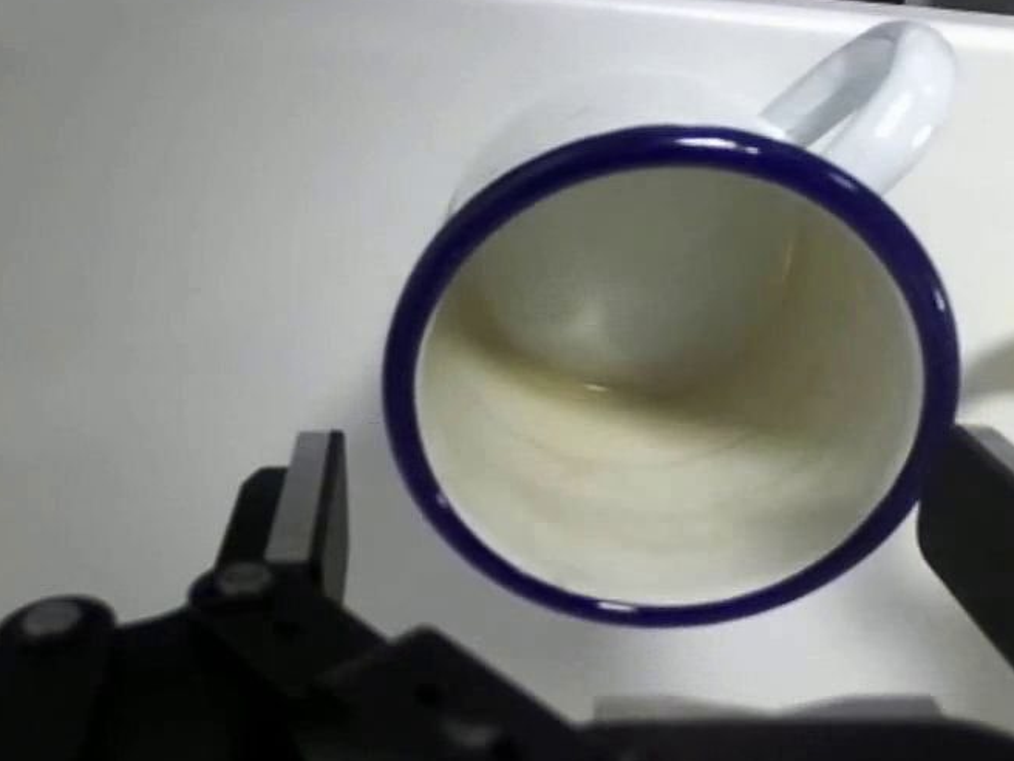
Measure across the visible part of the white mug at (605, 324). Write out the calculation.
Actual size ≈ 8.4 cm
Endpoints: (390, 327), (952, 321)
Apparent size = sqrt((952 - 390)^2 + (327 - 321)^2) = 562 px
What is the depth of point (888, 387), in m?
0.178
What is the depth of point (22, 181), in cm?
25.5
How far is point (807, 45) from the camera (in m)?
0.224
